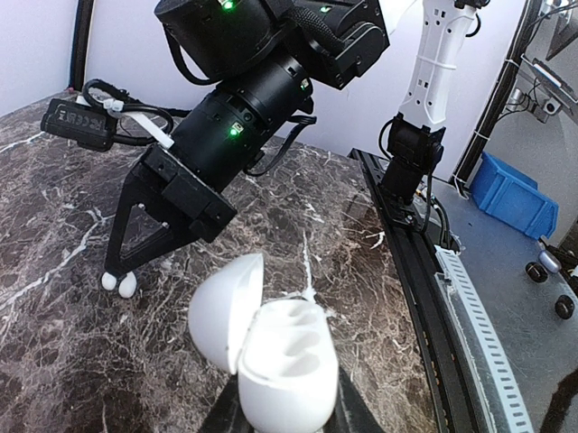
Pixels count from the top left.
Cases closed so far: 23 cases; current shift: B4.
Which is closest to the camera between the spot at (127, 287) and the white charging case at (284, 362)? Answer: white charging case
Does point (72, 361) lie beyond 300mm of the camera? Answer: no
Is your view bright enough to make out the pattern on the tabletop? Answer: Yes, the scene is well lit and the veined pattern is easy to see.
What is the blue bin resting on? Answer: A grey surface
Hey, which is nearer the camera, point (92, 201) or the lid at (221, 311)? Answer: lid at (221, 311)
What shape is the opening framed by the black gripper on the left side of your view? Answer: Triangular
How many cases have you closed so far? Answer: I have closed 23 cases so far.
